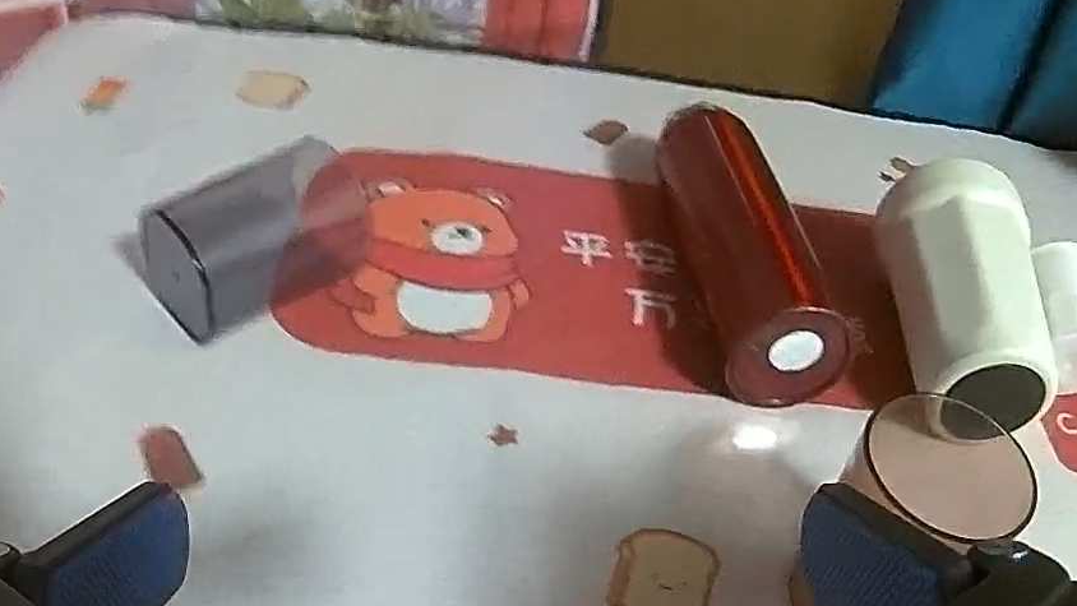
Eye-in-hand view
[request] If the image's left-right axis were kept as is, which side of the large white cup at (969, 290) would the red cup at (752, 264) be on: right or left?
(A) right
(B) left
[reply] B
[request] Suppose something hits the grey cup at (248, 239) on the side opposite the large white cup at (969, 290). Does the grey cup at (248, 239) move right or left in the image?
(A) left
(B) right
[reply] B
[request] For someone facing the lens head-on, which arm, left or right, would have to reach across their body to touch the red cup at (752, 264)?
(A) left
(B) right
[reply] B
